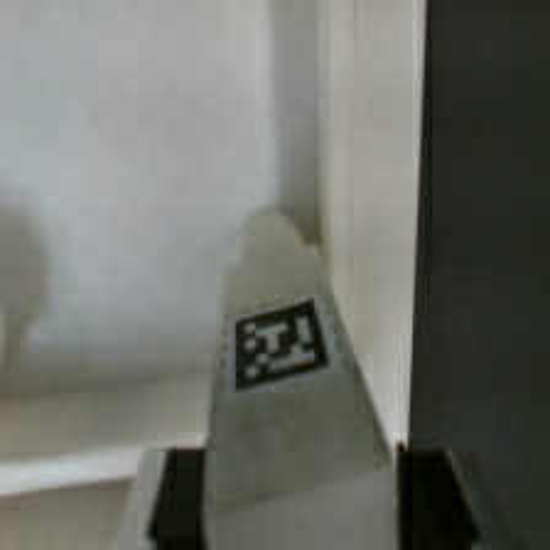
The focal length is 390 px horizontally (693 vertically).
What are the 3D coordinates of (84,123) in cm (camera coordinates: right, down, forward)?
(-6.7, -2.9, 13.4)

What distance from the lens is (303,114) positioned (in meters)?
0.139

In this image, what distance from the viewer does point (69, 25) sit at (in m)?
0.129

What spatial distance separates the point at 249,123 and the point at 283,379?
74 millimetres

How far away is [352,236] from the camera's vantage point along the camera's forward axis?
4.75 inches

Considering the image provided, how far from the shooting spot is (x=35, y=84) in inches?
5.15

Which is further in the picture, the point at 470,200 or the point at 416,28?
the point at 470,200

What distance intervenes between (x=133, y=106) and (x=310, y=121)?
62 mm

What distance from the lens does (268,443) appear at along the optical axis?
66 mm

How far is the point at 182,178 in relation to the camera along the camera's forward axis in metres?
0.140

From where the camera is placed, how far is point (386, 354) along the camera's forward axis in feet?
0.422

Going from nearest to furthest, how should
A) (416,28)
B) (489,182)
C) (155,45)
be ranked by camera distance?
(416,28)
(155,45)
(489,182)

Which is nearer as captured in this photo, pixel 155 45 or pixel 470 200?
pixel 155 45

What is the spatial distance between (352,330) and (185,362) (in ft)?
0.220

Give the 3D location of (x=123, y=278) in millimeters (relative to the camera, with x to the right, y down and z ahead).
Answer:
(-58, 2, 145)

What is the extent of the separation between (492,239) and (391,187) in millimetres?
65

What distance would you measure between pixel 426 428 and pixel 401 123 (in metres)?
0.089

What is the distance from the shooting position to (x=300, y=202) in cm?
14.5

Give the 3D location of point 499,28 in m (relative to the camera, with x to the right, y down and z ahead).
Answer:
(0.080, -0.050, 0.142)

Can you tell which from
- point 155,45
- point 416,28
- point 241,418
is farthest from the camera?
point 155,45

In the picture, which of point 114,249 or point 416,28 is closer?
point 416,28

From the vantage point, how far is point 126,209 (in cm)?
14.1
